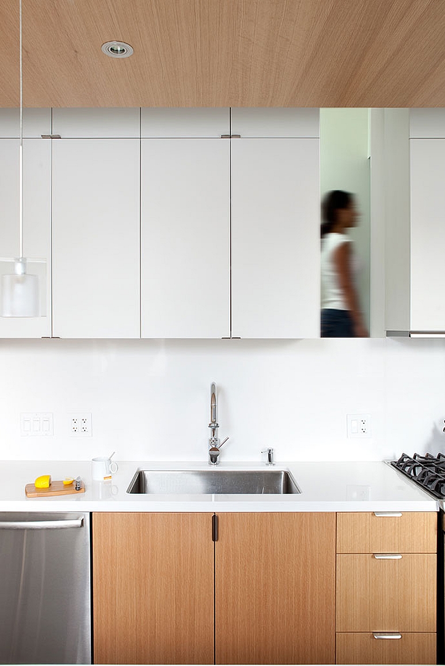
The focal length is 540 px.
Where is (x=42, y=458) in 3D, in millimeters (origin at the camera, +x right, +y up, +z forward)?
(-873, -608, 2600)

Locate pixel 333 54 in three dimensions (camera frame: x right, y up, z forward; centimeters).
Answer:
(29, 74, 143)

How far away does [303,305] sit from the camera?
2.30 metres

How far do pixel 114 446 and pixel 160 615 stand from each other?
2.70 ft

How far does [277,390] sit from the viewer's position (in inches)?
103

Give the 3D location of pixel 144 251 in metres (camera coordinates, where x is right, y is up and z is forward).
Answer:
(-0.33, 0.35, 2.30)

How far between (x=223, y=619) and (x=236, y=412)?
91 cm

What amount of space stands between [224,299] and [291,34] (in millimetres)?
1154

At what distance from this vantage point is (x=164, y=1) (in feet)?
3.94

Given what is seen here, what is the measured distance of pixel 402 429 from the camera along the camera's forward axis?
2.63m

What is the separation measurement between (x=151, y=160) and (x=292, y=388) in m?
1.24

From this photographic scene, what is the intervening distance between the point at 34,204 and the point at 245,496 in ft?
4.93

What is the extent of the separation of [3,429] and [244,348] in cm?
123

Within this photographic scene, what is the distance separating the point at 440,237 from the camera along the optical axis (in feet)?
7.42

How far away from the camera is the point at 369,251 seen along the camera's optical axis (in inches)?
103

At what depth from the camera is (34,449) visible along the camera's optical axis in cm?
260

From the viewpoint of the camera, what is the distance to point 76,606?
2.01 metres

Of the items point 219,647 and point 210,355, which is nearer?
point 219,647

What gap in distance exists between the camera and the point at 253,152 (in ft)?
7.52

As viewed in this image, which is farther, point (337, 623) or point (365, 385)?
point (365, 385)

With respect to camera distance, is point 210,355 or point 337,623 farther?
point 210,355
